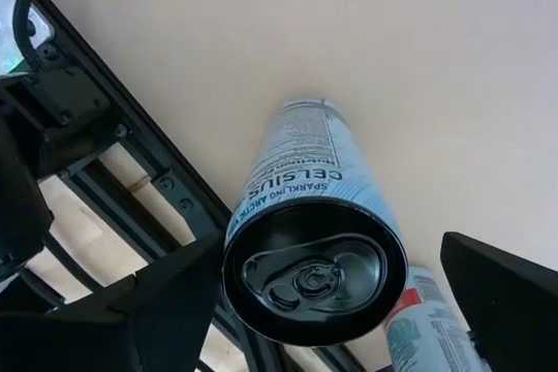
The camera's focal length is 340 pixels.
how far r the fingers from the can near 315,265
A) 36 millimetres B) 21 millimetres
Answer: B) 21 millimetres
